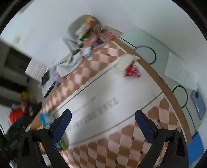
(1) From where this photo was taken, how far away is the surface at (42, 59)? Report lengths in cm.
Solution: Approx. 85.2 cm
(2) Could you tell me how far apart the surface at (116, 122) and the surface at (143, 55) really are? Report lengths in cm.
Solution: Approx. 32.0 cm
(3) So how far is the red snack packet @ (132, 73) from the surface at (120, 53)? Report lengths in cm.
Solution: Approx. 13.5 cm
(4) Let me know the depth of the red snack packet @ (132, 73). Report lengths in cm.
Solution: Approx. 29.4 cm
